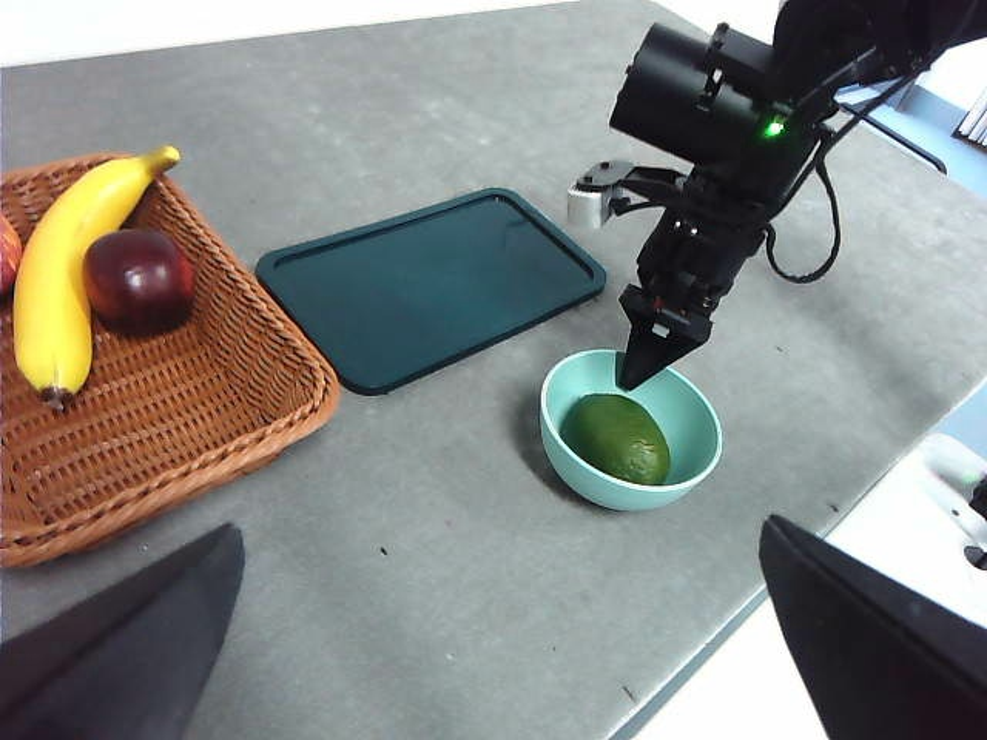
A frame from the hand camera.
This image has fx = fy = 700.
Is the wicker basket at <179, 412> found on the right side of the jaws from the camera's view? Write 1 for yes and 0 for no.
0

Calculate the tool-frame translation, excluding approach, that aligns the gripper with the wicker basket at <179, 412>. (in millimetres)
To center the wicker basket at <179, 412> on the tool axis, the gripper moves 206 mm left and 109 mm down.

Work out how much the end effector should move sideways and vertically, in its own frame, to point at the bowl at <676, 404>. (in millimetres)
Aligning the claw with the bowl at <676, 404> in the gripper's frame takes 118 mm right and 121 mm down.

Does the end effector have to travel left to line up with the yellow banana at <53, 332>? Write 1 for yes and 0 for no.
1

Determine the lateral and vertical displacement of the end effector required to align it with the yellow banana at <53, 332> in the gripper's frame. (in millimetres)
In the gripper's frame, pointing the fingers straight at the yellow banana at <53, 332> calls for a shift of 269 mm left and 54 mm down.

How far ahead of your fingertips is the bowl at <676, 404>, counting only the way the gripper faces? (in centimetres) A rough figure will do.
Something like 34 cm.

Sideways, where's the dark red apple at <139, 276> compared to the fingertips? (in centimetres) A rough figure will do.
For the dark red apple at <139, 276>: 23 cm left.

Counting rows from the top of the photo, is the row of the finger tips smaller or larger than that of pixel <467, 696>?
The row number is smaller for the finger tips.

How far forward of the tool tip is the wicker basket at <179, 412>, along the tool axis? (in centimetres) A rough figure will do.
30 cm ahead.

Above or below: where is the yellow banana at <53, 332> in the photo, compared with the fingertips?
The yellow banana at <53, 332> appears above the fingertips in the photo.

